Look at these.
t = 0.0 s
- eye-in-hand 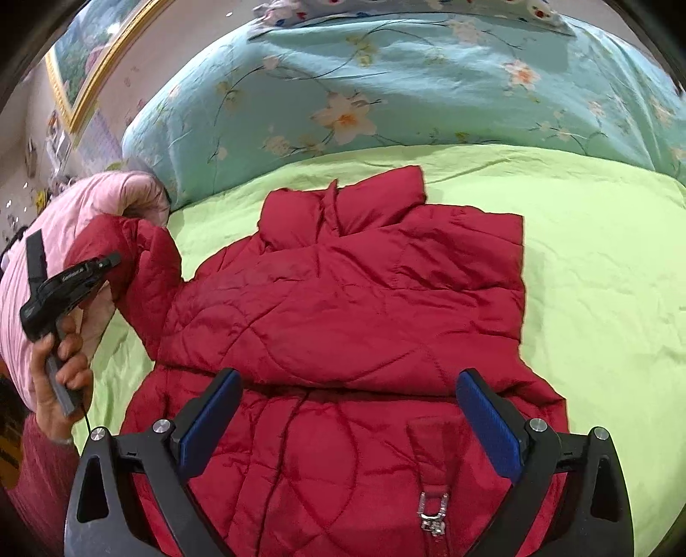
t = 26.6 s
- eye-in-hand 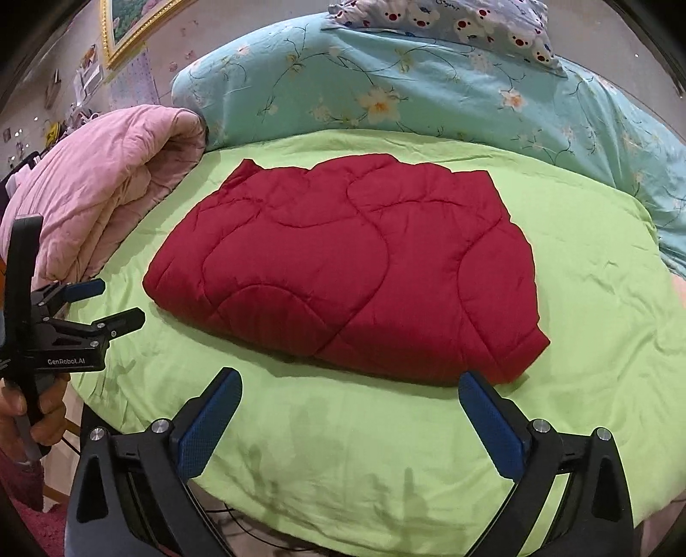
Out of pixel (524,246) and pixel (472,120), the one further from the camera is pixel (472,120).
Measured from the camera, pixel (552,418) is 0.164 m away.
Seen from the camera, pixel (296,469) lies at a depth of 0.191 m.
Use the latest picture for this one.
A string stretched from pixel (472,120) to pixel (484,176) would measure 0.277 m.
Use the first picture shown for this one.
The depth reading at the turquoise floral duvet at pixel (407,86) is 0.315 m.
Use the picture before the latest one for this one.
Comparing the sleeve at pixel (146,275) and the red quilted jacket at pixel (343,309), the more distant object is the sleeve.
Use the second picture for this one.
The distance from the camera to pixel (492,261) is 0.217 m.
